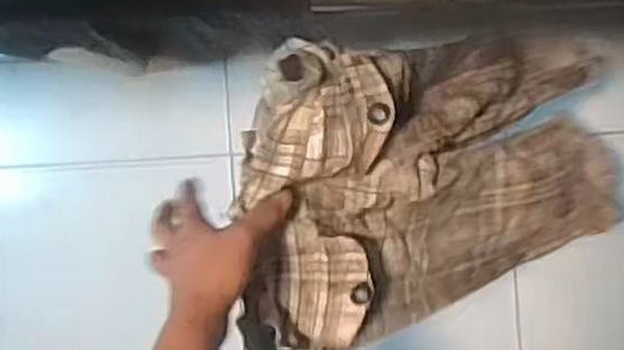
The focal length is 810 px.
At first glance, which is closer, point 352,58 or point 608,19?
point 352,58

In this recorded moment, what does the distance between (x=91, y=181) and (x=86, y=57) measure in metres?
0.375

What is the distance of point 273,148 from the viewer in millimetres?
614

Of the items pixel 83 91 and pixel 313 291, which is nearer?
pixel 313 291

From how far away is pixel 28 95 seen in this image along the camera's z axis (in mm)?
1296

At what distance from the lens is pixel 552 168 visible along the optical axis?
84.7cm

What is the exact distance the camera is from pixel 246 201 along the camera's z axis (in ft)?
1.990

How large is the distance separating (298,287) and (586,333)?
62.6cm

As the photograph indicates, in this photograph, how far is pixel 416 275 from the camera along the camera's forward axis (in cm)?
76.3

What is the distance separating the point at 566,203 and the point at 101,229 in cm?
81.3

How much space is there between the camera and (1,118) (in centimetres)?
127.6

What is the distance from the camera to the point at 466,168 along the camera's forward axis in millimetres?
739

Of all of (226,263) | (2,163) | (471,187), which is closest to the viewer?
(226,263)

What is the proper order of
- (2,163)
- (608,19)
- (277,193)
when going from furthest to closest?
(2,163) → (608,19) → (277,193)

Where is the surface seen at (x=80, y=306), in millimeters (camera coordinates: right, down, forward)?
(-386, 219, 1365)

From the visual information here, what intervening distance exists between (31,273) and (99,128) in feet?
0.851

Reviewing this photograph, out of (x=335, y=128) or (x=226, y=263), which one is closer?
(x=226, y=263)

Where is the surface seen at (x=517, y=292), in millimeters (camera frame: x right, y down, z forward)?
(295, 169, 1154)

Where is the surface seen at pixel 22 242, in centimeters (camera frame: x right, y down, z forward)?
(-46.3, 10.8, 131.0)

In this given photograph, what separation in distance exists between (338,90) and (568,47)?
0.440 meters

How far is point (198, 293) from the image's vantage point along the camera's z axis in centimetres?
52.0

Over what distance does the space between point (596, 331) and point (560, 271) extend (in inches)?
3.78

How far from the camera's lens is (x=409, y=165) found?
2.248ft
